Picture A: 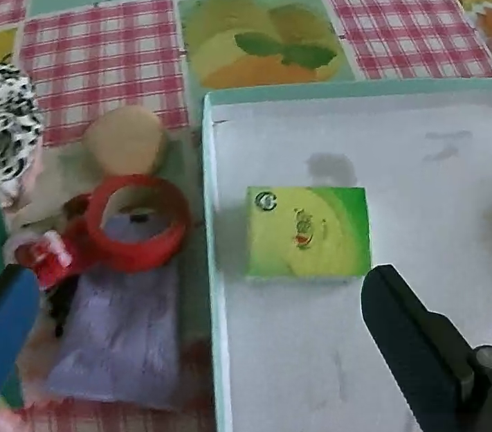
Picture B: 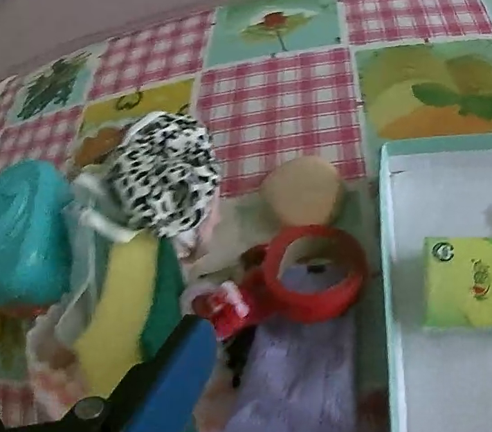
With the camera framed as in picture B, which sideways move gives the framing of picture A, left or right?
Right.
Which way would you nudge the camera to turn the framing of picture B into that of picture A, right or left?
Right.
